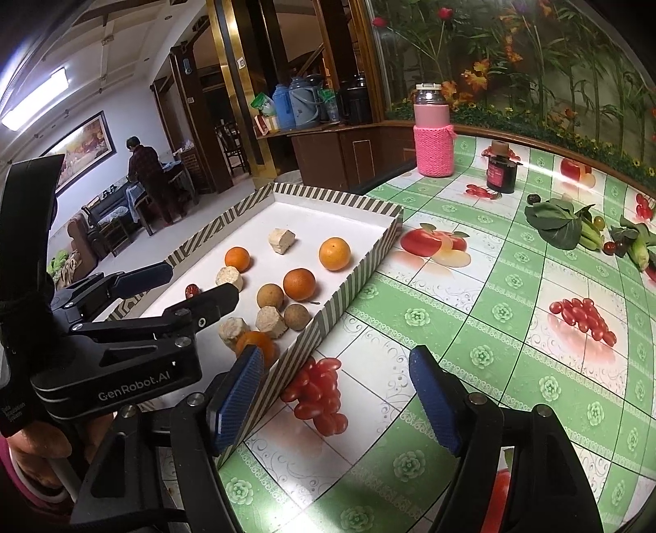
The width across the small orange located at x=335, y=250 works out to 33 millimetres.
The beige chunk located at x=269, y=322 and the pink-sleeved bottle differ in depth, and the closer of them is the beige chunk.
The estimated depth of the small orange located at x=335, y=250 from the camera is 248 millimetres.
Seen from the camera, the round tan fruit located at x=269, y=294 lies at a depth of 224 millimetres.
